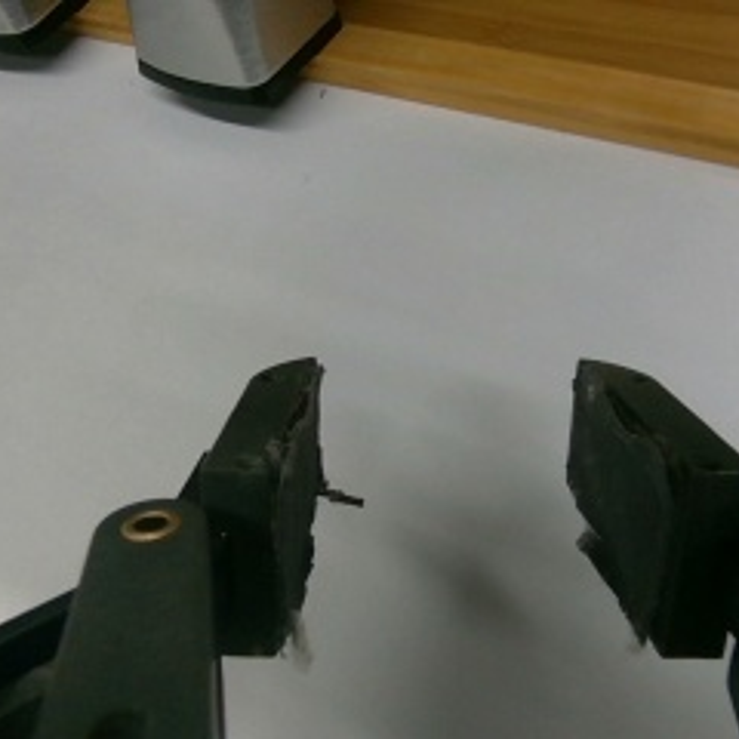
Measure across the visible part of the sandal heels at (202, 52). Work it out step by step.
Physical size ~ 5.5 cm
Endpoints: (137, 52), (318, 52)
Size in the image = 318 - 137 = 181 px
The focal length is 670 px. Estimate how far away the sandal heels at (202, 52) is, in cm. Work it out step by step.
Distance = focal length * physical size / size in the image = 670 * 5.5 / 181 = 20.4 cm
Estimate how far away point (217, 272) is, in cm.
18.2
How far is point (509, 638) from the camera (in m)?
0.127
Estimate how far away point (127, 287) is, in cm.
18.2
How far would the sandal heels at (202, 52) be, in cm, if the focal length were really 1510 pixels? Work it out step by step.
Distance = focal length * physical size / size in the image = 1510 * 5.5 / 181 = 45.9 cm
